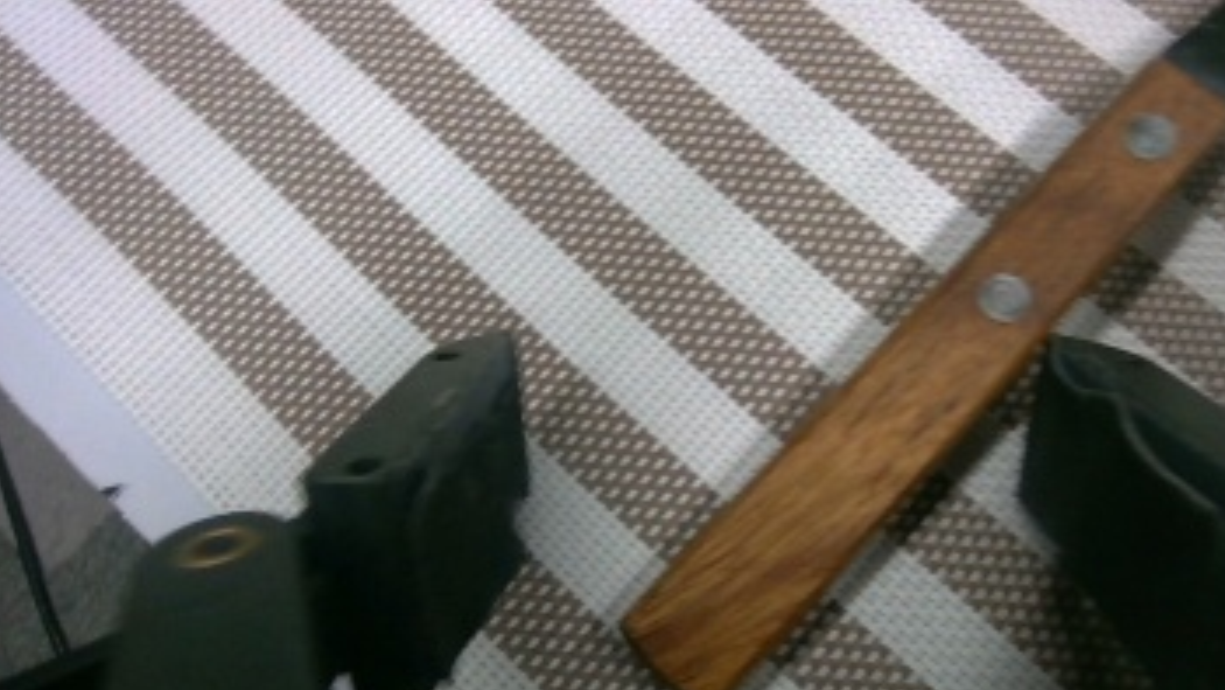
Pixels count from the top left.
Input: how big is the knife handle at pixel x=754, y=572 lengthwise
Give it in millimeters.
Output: About 107 mm.
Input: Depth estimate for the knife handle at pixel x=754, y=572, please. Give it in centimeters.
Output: About 9.2 cm.
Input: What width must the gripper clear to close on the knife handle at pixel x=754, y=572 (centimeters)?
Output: About 1.5 cm.
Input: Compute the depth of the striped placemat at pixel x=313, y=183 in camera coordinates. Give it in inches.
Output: About 4.5 in.
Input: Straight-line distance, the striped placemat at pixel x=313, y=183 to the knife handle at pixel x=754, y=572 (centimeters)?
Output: About 8.9 cm.
